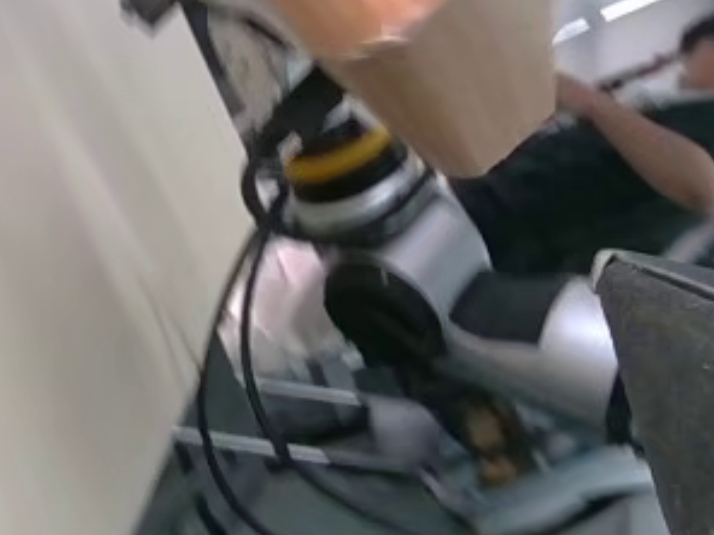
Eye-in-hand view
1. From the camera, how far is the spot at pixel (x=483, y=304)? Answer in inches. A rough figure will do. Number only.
16
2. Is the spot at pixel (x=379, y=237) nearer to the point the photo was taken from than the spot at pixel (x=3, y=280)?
no
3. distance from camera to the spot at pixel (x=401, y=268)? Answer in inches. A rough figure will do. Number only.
15
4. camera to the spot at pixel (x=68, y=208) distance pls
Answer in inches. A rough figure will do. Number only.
16
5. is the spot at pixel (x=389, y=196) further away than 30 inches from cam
no
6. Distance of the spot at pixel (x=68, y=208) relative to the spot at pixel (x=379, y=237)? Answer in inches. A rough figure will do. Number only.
5
